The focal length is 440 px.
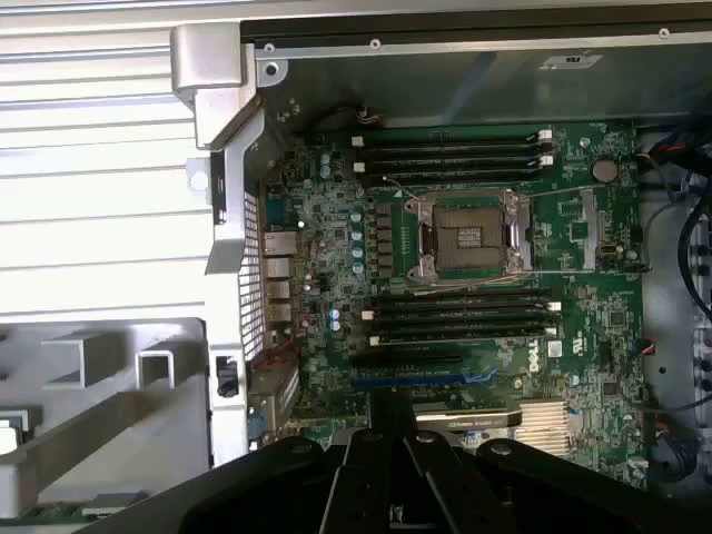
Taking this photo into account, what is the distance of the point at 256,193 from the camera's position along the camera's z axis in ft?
1.056

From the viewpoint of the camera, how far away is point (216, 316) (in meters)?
0.207

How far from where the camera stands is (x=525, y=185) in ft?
1.175

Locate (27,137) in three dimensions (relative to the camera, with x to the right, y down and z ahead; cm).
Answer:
(-28.4, -11.6, 37.4)

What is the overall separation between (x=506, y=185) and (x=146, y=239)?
308mm

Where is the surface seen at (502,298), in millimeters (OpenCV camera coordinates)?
(120, 22, 357)

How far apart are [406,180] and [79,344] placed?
0.286 meters

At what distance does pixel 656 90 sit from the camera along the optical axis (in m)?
0.296

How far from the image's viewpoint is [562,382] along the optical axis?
14.24 inches

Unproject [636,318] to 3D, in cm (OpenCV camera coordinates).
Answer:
(23.4, 3.9, 36.1)

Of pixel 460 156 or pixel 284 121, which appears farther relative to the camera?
pixel 460 156

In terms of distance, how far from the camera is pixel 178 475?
0.374m

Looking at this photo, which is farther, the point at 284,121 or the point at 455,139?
the point at 455,139

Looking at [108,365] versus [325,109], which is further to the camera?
[108,365]

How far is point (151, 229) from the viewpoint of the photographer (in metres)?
0.375

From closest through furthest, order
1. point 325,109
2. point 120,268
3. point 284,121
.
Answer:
1. point 284,121
2. point 325,109
3. point 120,268

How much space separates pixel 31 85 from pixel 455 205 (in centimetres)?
37.7

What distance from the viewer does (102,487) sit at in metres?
0.373

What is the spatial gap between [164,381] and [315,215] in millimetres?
192

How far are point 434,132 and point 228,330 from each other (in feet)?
0.793

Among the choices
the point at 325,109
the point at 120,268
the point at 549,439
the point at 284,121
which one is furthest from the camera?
the point at 120,268

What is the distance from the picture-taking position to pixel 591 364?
1.186 ft

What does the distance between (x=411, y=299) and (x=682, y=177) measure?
25.8 cm
